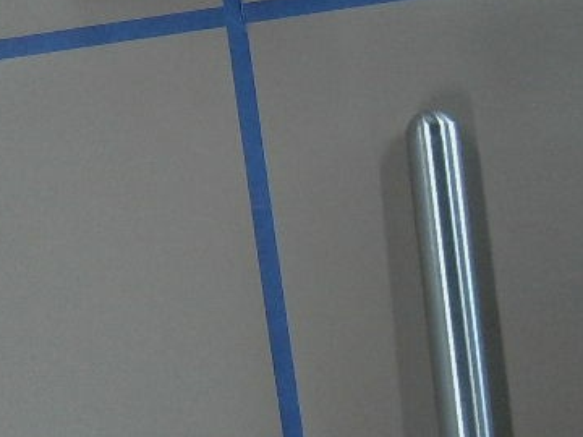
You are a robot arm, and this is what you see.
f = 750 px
Q1. What's the camera's distance to the surface at x=203, y=169?
(1) 0.364 m (2) 0.537 m
A1. 1

Q2. What's the camera's distance to the surface at x=141, y=374?
(1) 0.591 m (2) 0.362 m
A2. 2

Q3. Distance of the metal rod located at x=457, y=348 from the lens?
(1) 0.694 m (2) 1.380 m (3) 2.746 m (4) 0.349 m
A3. 4

Q4. If you stretched a string from the surface at x=203, y=169 straight to the metal rod located at x=457, y=348, how long would it be?
(1) 0.075 m (2) 0.145 m
A4. 2

Q5. Work out how far the surface at x=227, y=373 is from the camera's viewpoint.
(1) 0.256 m (2) 0.127 m (3) 0.363 m (4) 0.180 m
A5. 3

